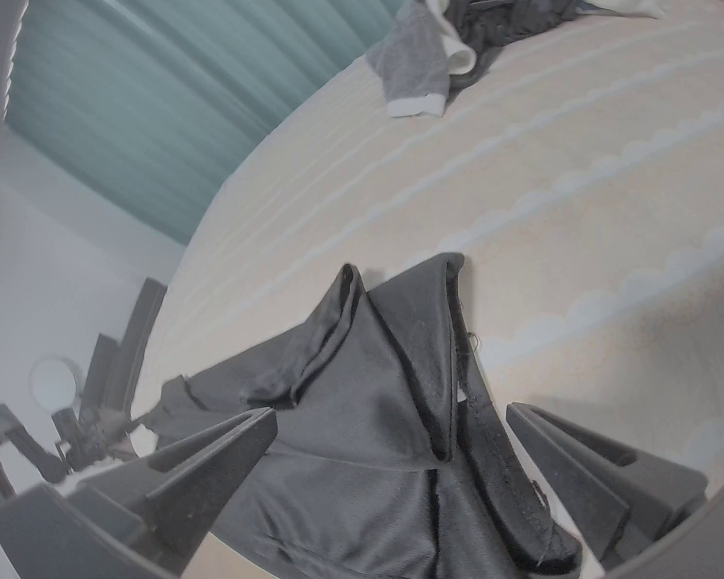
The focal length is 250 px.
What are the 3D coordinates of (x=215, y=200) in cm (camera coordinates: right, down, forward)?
(-82.0, -48.4, 125.8)

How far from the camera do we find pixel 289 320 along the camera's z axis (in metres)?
0.25

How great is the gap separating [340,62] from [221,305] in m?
1.46

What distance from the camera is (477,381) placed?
0.11m

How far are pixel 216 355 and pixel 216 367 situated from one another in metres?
0.04

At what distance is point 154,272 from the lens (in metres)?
2.00

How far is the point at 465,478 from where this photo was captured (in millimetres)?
91

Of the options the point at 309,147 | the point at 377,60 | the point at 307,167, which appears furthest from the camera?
the point at 309,147

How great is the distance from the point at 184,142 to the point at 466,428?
214.3 cm

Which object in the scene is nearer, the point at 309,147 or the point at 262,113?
the point at 309,147

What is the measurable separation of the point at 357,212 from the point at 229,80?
5.381ft

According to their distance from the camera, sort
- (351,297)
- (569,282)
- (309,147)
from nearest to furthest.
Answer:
(569,282) → (351,297) → (309,147)

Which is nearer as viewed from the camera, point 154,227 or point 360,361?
point 360,361

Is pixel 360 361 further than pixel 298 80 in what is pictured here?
No

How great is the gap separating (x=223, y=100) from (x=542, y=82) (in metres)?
1.76

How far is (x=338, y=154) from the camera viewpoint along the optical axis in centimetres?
35.8

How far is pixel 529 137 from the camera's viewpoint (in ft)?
0.49

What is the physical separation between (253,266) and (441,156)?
0.30m

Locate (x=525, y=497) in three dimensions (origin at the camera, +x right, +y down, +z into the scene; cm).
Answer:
(6.6, 8.8, 7.4)

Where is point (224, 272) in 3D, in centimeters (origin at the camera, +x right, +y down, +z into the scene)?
(-27.8, -3.3, 47.7)

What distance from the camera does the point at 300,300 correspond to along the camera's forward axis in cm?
24.7

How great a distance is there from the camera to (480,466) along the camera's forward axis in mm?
91

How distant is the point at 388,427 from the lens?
112mm
